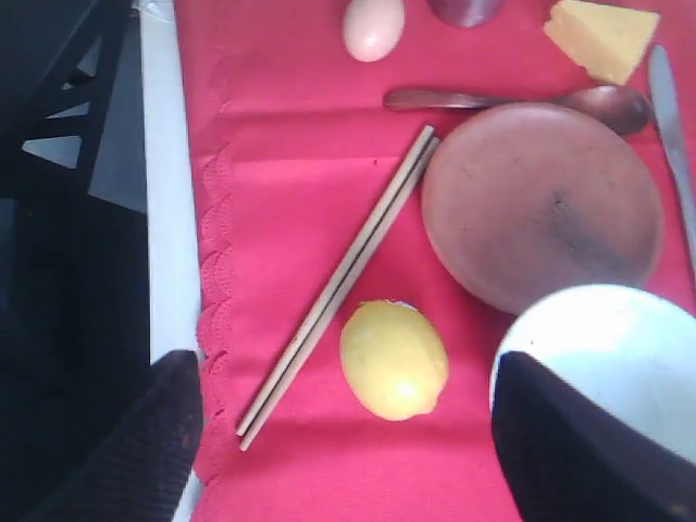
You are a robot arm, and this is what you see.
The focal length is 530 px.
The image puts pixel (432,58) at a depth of 40.1 centimeters.
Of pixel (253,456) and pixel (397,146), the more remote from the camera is pixel (397,146).
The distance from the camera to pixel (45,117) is 47.2 centimeters.
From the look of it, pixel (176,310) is 34.0 centimeters from the camera.
